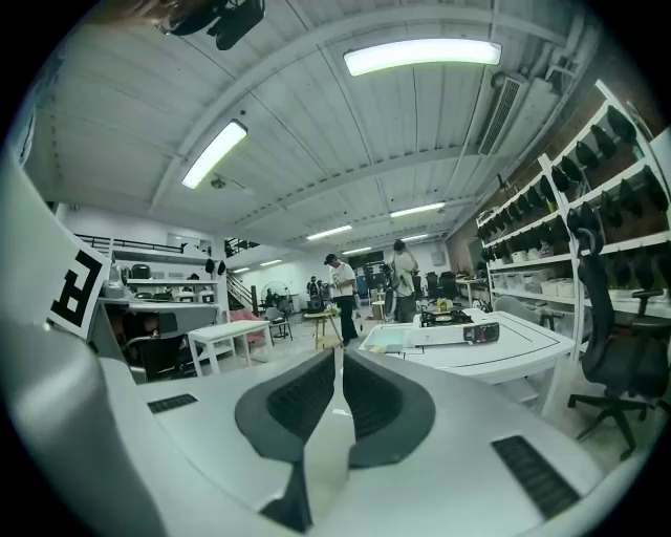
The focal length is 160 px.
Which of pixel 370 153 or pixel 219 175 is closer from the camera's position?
pixel 219 175

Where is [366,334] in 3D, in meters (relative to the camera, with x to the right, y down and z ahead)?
(0.646, 1.433, 3.424)

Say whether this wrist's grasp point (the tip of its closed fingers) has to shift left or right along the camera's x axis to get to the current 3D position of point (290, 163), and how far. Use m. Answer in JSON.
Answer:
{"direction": "left", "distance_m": 0.714}

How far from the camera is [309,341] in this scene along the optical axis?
345.2 centimetres

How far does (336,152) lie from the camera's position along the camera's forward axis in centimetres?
204.8

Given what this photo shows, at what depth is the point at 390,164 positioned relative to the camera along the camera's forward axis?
2234 mm

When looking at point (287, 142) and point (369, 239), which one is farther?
point (369, 239)

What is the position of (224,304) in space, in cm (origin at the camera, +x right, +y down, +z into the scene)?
(-255.2, 76.5, 310.6)

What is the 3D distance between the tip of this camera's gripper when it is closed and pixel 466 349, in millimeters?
661

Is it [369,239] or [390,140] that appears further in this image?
[369,239]

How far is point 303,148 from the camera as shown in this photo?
6.153ft

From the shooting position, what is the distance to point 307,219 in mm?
4184

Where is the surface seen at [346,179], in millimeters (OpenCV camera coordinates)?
(149, -1576, 2525)

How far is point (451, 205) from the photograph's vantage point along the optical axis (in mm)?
3617

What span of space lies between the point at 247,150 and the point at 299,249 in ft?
12.552

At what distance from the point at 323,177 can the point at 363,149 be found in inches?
34.48

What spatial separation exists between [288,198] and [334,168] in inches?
45.23

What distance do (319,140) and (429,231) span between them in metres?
4.692

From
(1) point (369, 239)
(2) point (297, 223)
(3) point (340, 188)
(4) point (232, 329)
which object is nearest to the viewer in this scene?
(4) point (232, 329)

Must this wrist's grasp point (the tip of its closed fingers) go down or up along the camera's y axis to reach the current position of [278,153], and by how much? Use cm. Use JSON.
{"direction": "up", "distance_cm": 172.2}

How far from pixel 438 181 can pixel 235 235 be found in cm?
510.2

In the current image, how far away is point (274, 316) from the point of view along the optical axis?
365.2 centimetres

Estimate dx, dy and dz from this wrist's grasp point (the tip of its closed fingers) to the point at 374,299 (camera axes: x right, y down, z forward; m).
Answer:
(1.131, 0.820, 4.612)

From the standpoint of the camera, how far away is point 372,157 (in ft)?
7.217

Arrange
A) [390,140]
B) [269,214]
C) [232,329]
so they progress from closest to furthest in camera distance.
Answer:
[232,329], [390,140], [269,214]

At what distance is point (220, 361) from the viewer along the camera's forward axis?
94.64 inches

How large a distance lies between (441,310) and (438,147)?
2.678 metres
